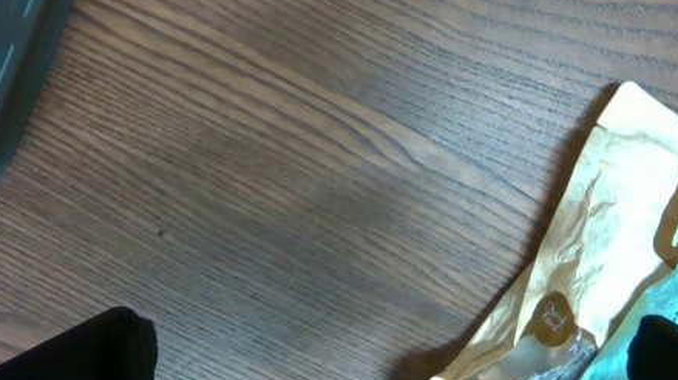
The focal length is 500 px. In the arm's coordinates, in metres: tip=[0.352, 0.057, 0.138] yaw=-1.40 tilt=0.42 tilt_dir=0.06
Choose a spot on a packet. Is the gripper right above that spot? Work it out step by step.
Packet: pixel (661, 207)
Going straight down, the gripper lands at: (369, 218)
Error right in the picture ≈ 0.129 m
Error up in the picture ≈ 0.009 m
Picture right, in the arm's axes = (cos(yaw), sin(yaw)) = (cos(-1.40), sin(-1.40)) = (0.170, -0.985)
Picture up, in the arm's axes = (-sin(yaw), cos(yaw)) = (0.985, 0.170)
Move = error right × picture right + error up × picture up = 0.129 × (0.170, -0.985) + 0.009 × (0.985, 0.170) = (0.031, -0.126) m
New position = tip + move = (0.352, 0.057) + (0.031, -0.126) = (0.383, -0.069) m
Length of the move = √(0.031² + (-0.126)²) = 0.130 m
Lined up (within 0.02 m)? 0.130 ≥ 0.02, so no
